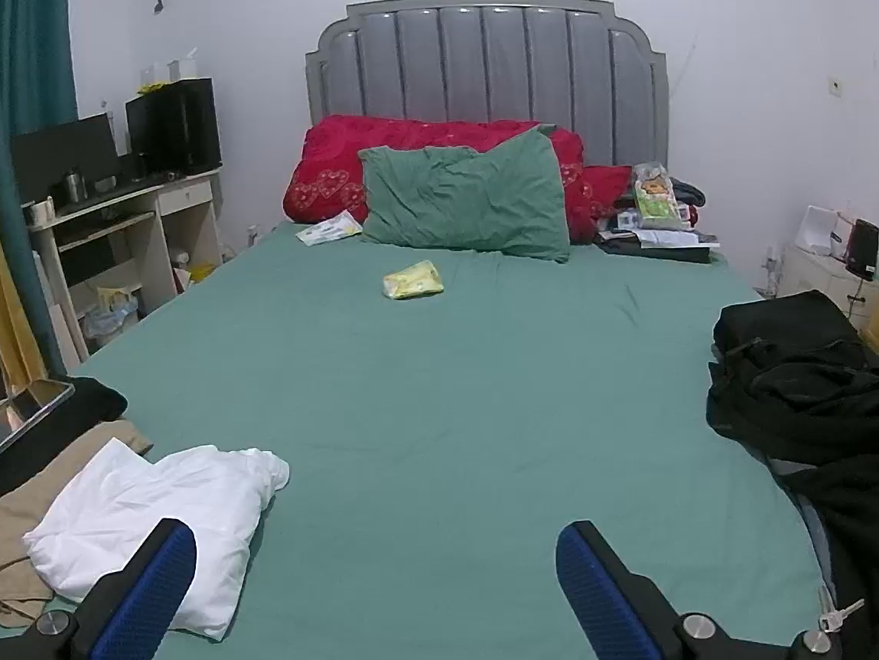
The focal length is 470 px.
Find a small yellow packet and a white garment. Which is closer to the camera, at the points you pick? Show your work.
Small yellow packet: pixel (421, 278), depth ~ 91.3 cm
White garment: pixel (102, 517), depth ~ 39.8 cm
Compare the depths: 39.8 < 91.3
Answer: white garment
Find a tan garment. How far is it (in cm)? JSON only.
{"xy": [13, 599], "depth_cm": 32.7}
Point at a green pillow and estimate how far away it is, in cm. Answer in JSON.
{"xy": [429, 198], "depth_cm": 120.5}
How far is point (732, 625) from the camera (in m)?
0.274
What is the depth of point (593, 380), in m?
0.605
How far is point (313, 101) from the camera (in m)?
1.660
